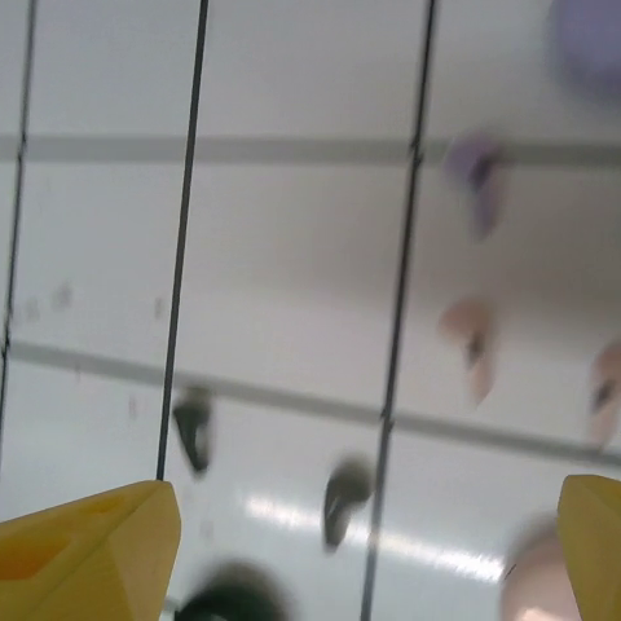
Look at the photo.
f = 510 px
**Which half of the picture would contain the pinkish earbuds located at (471, 342), right or left, after a flip that keeps the top and bottom edges where they are?**
left

**If I exchange the positions of the lavender earbuds located at (479, 181) and the black earbuds located at (190, 428), which way does the black earbuds located at (190, 428) travel in this photo, right or left?**
right

**Turn the image a quarter turn anticlockwise: which of the pinkish earbuds located at (471, 342) or the lavender earbuds located at (479, 181) is then nearer the left-hand edge?**
the lavender earbuds

**If I exchange the positions of the black earbuds located at (190, 428) and the pinkish earbuds located at (471, 342), which way does the pinkish earbuds located at (471, 342) travel in this photo, right or left?**
left

